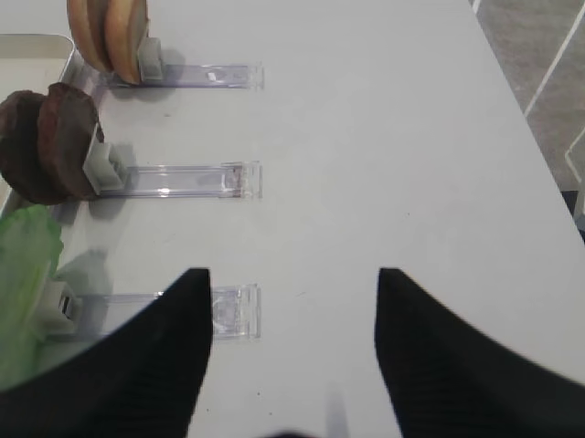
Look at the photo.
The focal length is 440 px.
From the camera, how far is the lettuce leaf near 22,282?
A. 27.1 centimetres B. 52.5 centimetres C. 101.7 centimetres
-> A.
What's the camera depth reading for the point at 528,58?
A. 168.4 centimetres B. 352.0 centimetres
-> A.
Please tell me the depth of the point at 503,126 as seen from the camera.
A. 71.3 centimetres B. 29.4 centimetres C. 45.8 centimetres
-> C.
Who's farther from the camera here, the point at 302,279 or the point at 409,411?
A. the point at 302,279 B. the point at 409,411
-> A.
How far from the point at 571,30 is the lettuce leaf near 22,282?
A. 214.0 centimetres B. 1602.1 centimetres C. 418.7 centimetres D. 819.0 centimetres
-> A.
Find the distance between the point at 299,96 and the camera.
A. 25.0 centimetres B. 13.1 centimetres C. 6.9 centimetres D. 47.8 centimetres
-> D.
is the point at 60,110 nearer to camera compared to the point at 571,30
A. No B. Yes
-> B.
how far away is the point at 302,279 from the point at 503,126
A. 27.2 centimetres B. 44.5 centimetres
-> A.
